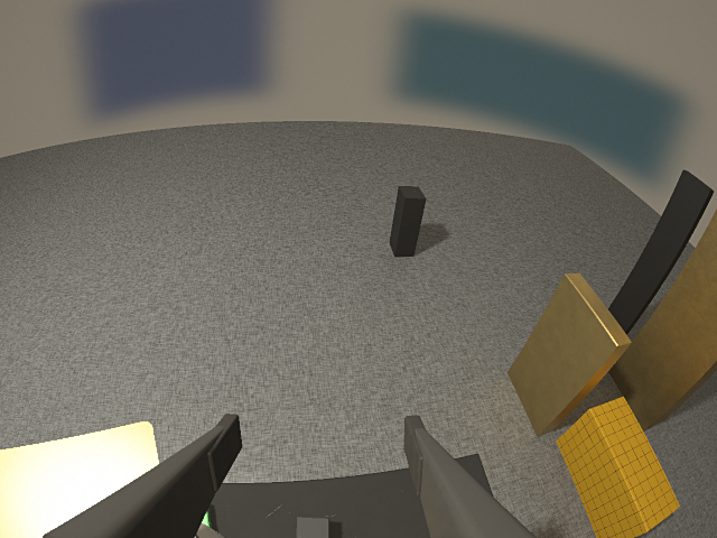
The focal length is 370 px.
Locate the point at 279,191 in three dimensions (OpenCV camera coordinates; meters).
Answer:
(-0.616, -0.608, 2.779)

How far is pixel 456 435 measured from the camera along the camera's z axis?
1.36 meters

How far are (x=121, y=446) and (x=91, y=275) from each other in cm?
201.7

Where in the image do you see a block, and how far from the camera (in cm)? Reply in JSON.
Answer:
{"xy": [313, 527], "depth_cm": 31.8}

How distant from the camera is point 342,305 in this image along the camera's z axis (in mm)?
1890

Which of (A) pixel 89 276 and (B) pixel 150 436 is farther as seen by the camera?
(A) pixel 89 276

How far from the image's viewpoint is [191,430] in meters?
1.26

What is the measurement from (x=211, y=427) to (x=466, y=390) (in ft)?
3.62

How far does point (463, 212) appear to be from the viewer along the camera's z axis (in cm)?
277.7

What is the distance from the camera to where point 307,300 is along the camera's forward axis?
1.89m

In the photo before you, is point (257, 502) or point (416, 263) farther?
point (416, 263)

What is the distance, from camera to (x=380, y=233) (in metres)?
2.43

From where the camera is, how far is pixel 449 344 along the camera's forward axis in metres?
1.74

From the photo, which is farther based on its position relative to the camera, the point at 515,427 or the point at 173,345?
the point at 173,345

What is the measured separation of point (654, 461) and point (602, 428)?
290 millimetres

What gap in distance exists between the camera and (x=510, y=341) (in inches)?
70.12

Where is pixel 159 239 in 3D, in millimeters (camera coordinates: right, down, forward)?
(-1318, -197, 2187)

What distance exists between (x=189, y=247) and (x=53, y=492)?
2.02 metres
